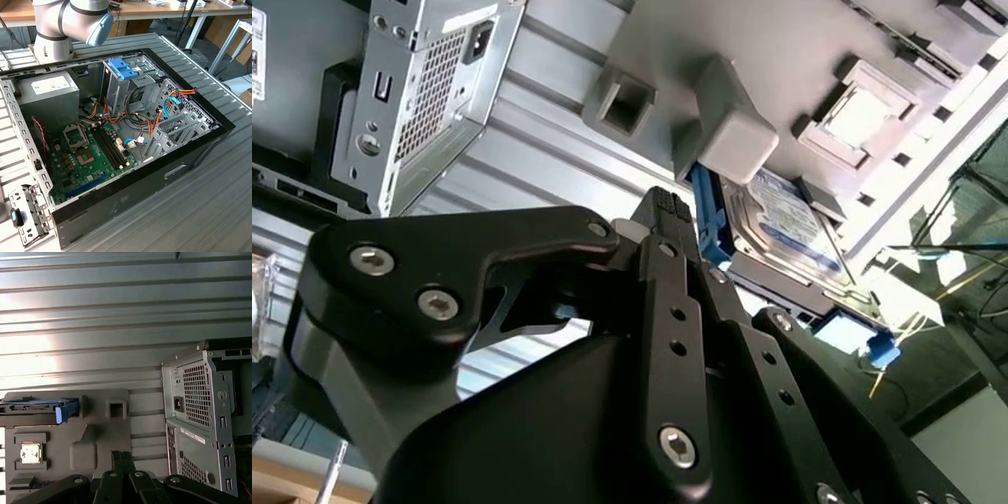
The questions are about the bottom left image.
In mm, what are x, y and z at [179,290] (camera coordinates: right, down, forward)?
(99, -163, 396)

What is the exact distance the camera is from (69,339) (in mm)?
370

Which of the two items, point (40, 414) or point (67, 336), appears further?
point (67, 336)

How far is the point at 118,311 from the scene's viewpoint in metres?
0.382

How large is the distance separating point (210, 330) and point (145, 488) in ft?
1.189

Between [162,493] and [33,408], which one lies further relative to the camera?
[33,408]

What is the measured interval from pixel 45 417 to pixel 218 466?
7.03 inches

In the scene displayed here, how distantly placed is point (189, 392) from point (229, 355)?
97 mm

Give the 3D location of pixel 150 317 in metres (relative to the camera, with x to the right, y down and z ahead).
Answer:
(0.045, -0.112, 0.387)

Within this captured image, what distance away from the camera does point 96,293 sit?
1.245 ft

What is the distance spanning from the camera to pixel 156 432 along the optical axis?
1.235 ft

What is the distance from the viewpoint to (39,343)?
1.194 feet

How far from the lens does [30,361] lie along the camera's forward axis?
360 mm

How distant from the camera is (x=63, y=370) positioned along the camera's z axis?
36.6 cm

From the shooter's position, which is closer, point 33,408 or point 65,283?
point 33,408

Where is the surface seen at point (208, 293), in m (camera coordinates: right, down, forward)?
(0.155, -0.159, 0.402)

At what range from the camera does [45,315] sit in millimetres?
368

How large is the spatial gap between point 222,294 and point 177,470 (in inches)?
12.90

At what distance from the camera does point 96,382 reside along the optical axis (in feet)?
1.215

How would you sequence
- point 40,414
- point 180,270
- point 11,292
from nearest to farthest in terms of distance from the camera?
point 40,414 → point 11,292 → point 180,270

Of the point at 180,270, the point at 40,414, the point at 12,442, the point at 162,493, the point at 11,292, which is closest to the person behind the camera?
the point at 162,493

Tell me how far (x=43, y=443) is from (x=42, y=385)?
0.100m

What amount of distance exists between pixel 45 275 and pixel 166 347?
0.845 feet
